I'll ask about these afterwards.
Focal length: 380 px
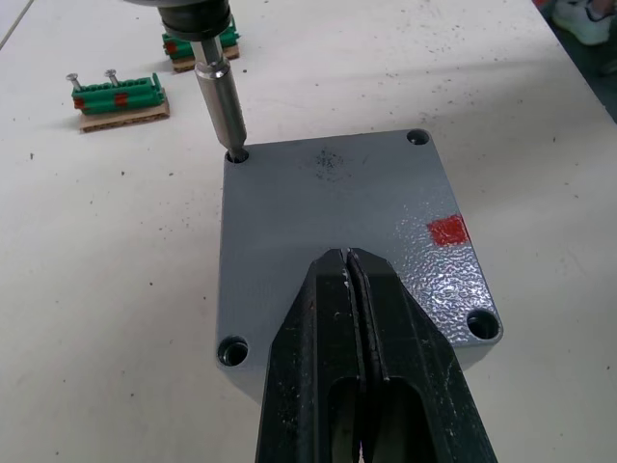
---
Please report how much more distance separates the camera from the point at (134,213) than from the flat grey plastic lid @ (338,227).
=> Roughly 71 millimeters.
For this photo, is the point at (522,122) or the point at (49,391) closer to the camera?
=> The point at (49,391) is closest.
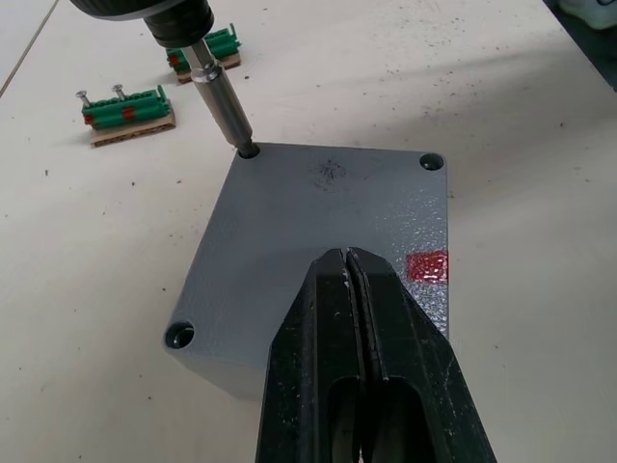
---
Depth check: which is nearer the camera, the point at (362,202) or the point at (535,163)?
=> The point at (362,202).
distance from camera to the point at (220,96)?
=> It's 110 millimeters away.
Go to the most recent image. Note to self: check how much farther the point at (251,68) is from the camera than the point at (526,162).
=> 63 millimeters behind.
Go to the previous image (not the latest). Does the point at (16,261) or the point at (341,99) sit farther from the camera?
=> The point at (341,99) is more distant.
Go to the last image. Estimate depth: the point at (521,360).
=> 137 millimeters from the camera.
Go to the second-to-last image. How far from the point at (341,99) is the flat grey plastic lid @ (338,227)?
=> approx 139 millimeters
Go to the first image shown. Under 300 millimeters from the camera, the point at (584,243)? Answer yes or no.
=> Yes.
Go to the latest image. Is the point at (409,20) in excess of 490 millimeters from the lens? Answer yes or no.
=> No.
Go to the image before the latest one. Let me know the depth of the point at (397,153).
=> The depth is 124 millimeters.
